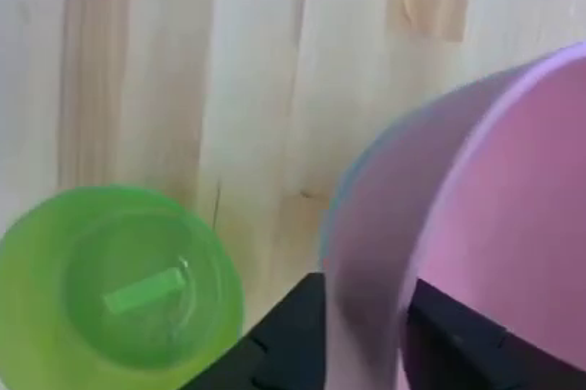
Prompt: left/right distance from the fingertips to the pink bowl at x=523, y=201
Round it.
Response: 6cm right

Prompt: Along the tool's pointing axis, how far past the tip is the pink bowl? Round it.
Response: 6cm

